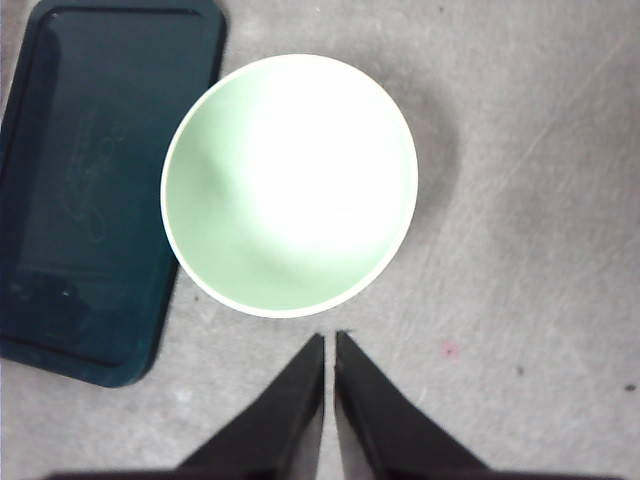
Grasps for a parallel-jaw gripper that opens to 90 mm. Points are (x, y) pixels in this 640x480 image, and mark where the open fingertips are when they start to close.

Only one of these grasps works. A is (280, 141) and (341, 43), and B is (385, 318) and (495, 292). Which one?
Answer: A

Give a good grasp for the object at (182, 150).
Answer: [[205, 297], [245, 252]]

